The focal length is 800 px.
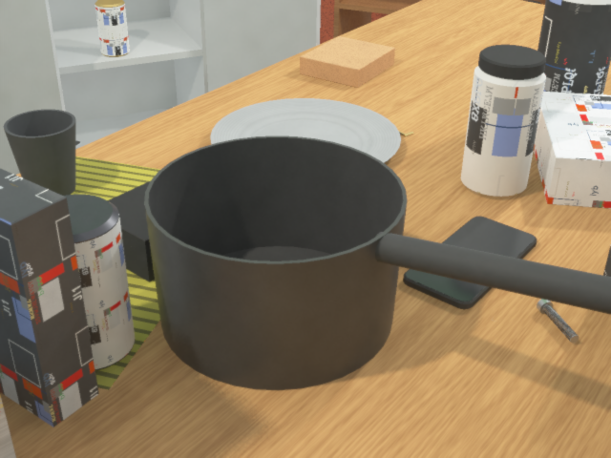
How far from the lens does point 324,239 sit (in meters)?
0.740

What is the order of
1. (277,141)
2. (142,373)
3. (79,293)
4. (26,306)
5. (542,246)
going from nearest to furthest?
(26,306), (79,293), (142,373), (277,141), (542,246)

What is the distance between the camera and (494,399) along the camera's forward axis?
1.932 ft

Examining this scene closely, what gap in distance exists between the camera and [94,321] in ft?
1.909

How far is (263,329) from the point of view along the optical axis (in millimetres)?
562

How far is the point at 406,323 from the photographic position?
663mm

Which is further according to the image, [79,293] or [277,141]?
[277,141]

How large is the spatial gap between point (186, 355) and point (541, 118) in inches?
20.23

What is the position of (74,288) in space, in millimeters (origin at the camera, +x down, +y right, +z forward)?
(40, -153, 532)

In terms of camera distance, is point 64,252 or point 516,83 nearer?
point 64,252

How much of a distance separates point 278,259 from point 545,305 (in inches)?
9.36

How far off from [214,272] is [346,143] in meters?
0.436

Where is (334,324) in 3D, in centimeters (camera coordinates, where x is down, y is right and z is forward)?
(6.9, 2.1, 57.3)

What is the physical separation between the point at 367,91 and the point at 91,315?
2.052ft

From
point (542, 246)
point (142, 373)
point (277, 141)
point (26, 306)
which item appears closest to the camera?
point (26, 306)

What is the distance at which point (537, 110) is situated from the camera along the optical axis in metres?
0.801

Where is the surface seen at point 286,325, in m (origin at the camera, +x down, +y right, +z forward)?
(0.068, -0.013, 0.561)

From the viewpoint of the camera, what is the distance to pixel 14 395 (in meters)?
0.575

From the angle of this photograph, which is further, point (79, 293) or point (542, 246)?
point (542, 246)

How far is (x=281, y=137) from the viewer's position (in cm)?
69.9

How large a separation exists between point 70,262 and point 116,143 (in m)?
0.450

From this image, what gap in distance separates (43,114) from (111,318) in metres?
0.338

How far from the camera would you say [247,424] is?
1.853ft
